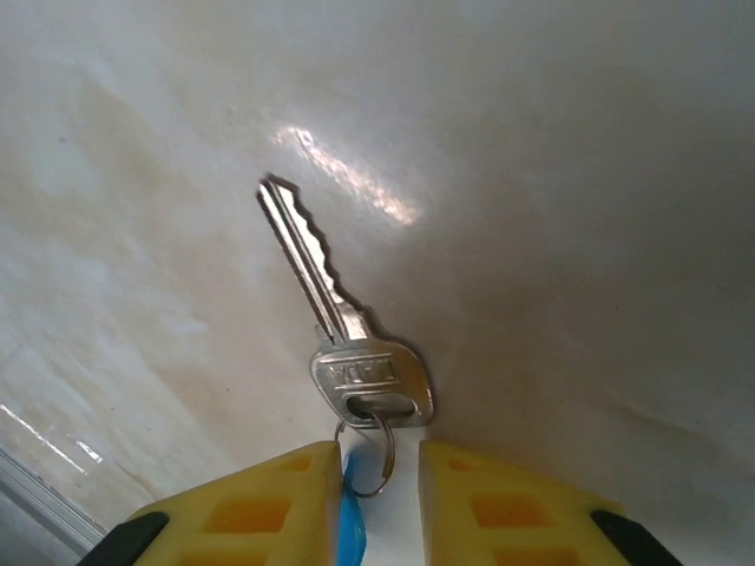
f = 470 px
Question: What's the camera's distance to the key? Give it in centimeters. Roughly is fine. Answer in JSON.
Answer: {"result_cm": 9}

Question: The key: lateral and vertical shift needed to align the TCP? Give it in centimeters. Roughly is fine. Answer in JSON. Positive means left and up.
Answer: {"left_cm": 0, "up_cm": 2}

